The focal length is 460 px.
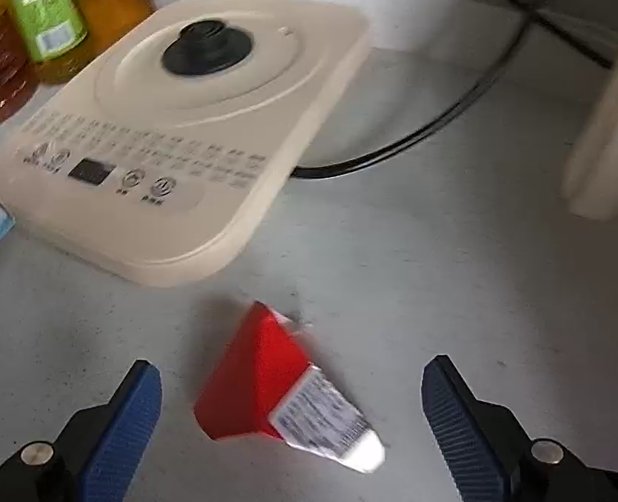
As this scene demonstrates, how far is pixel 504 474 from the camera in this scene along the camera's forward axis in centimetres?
6.5

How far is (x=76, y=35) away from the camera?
11.18 inches

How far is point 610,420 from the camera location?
0.461 feet

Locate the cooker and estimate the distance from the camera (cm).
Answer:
[187, 136], 20.6 cm

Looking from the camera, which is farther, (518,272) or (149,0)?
(149,0)

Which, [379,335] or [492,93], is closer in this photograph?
[379,335]

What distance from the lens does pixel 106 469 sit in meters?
0.078

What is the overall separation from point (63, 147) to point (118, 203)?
65 mm

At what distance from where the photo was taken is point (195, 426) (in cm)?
15.4

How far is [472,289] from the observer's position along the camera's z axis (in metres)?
0.180

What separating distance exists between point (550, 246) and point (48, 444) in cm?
20.4

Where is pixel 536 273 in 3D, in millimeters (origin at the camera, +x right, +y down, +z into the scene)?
(100, 10, 182)

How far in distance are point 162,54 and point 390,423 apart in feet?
0.805

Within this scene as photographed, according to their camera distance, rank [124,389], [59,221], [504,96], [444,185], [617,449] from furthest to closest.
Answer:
1. [504,96]
2. [444,185]
3. [59,221]
4. [617,449]
5. [124,389]

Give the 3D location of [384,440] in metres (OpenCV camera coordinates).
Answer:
(0.026, 0.066, 0.147)

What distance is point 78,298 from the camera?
0.188m

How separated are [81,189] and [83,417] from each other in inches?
5.34

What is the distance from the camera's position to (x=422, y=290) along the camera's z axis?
182 mm
